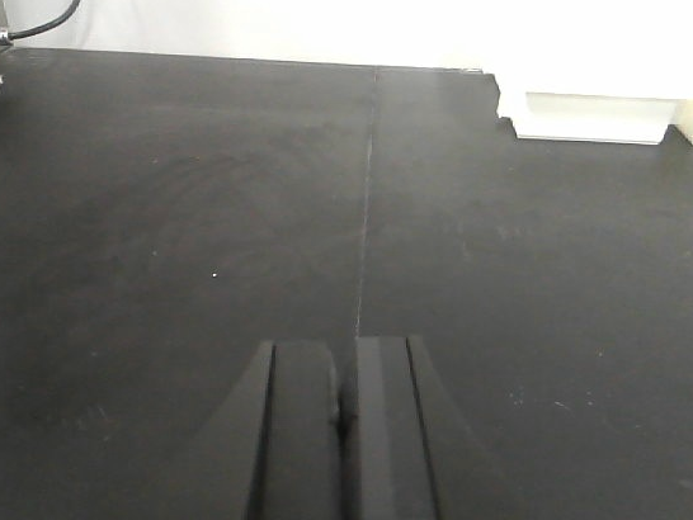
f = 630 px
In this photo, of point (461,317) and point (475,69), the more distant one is point (475,69).
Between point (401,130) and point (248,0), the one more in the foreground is point (401,130).
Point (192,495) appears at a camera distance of 73 mm.
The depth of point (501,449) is 295 mm.
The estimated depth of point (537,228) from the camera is 454 mm.
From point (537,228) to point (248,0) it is 477 mm.
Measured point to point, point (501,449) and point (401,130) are 365 mm apart.
